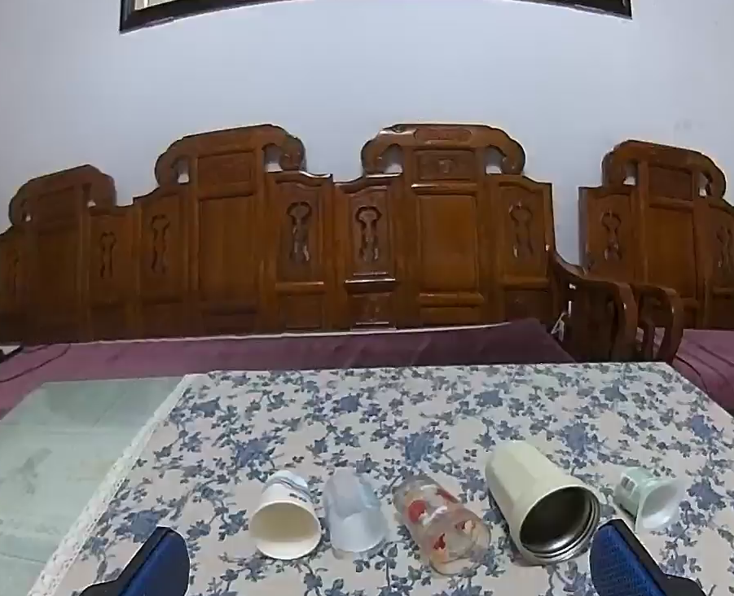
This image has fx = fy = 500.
Estimate how far from the lens the white paper cup located at (284, 516) is. (in m)
0.45 metres
Point to a small pale green cup, then give the depth in m.
(649, 497), 0.45 metres
Distance of the carved wooden sofa located at (279, 257) from the lens (m)?
1.60 metres
What's the range from the camera to the armchair located at (702, 257) (m)?
1.52 metres
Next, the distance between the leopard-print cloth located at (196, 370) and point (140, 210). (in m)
not in view
